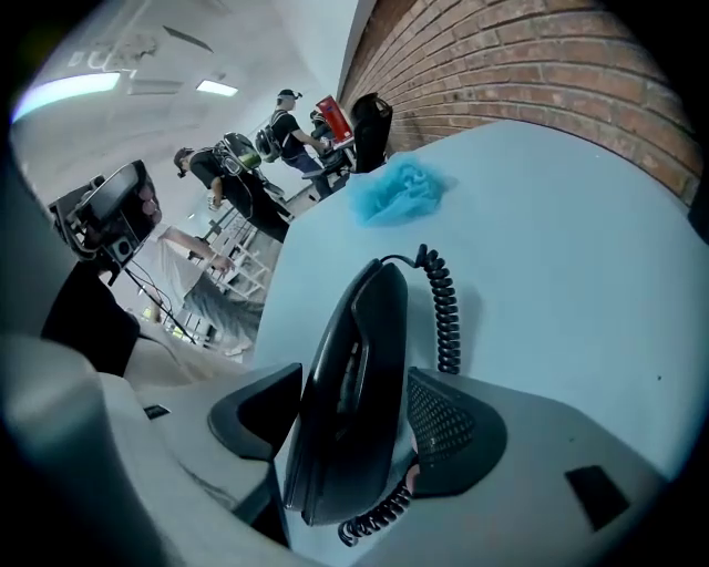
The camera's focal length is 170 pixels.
How far does the surface at (334, 287) lie from the point of view of this shot? [m] -> 0.223 metres.
Which sits closer to the camera, the surface at (311, 260) or the surface at (359, 261), in this frame? -> The surface at (359, 261).
For the surface at (394, 202) and the surface at (466, 369), whose distance to the camera is larger? -> The surface at (394, 202).
Quick sanity check: the surface at (226, 402) more than 0.02 metres out from the camera? -> Yes.
